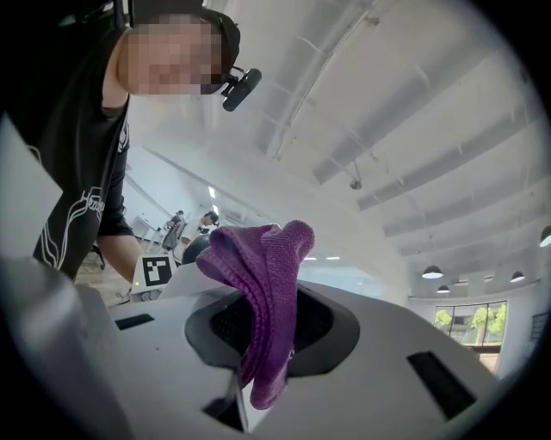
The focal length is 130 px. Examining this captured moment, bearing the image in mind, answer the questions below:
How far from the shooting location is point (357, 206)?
11.503 ft

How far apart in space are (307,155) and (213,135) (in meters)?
2.258

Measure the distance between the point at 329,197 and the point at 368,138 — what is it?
5.704 feet

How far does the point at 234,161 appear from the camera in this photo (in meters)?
2.631

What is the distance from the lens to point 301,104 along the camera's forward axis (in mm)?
1626

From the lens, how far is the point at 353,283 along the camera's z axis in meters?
5.016

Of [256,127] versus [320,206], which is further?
[320,206]

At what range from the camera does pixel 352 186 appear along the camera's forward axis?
6.510 ft

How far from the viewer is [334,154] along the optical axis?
237.0 cm

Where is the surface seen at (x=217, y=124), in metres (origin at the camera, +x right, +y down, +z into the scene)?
(-1.337, -2.161, 2.482)

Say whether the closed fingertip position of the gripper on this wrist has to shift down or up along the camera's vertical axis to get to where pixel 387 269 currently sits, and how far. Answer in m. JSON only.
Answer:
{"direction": "down", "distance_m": 1.834}

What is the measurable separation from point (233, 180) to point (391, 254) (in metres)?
5.790

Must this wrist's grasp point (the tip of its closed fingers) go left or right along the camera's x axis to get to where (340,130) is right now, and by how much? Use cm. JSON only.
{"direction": "right", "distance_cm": 116.5}

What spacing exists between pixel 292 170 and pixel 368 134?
183.2cm

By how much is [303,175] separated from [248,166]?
135.2 centimetres

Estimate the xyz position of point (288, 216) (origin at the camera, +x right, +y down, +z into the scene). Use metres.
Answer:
(0.292, -0.027, 2.784)

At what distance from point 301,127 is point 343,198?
2230 millimetres

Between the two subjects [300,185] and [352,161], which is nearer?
[352,161]

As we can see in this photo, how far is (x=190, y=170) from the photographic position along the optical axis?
224.1cm

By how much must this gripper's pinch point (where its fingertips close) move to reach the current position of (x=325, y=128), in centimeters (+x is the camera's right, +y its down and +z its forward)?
(89.6, -164.7, 187.1)

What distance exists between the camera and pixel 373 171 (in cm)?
240.4

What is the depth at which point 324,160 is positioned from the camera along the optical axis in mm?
2596

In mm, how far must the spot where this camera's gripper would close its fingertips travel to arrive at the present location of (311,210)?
3049

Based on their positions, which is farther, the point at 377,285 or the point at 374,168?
the point at 377,285

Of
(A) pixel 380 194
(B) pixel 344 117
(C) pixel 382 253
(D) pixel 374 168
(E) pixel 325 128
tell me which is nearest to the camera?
(B) pixel 344 117

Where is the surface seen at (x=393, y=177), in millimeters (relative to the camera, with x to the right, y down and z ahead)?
(2669, -907, 2283)

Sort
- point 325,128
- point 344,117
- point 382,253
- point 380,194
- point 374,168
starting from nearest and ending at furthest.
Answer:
point 344,117
point 325,128
point 374,168
point 380,194
point 382,253
